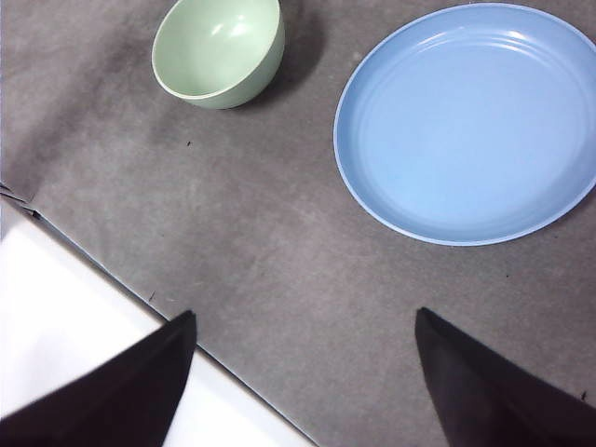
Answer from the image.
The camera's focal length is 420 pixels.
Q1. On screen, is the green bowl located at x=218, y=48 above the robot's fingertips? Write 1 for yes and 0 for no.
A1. 1.

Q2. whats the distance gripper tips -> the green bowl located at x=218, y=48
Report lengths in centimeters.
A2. Estimated at 41 cm.

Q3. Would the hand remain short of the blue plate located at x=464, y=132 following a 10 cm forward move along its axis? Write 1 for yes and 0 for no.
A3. 1

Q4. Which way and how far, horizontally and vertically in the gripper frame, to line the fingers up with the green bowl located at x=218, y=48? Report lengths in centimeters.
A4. The gripper should go 9 cm to the left and 8 cm up.

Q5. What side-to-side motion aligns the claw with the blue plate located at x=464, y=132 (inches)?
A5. It comes to 5 in to the right.

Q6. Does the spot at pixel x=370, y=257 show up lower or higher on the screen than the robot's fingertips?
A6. The spot at pixel x=370, y=257 is higher in the picture.

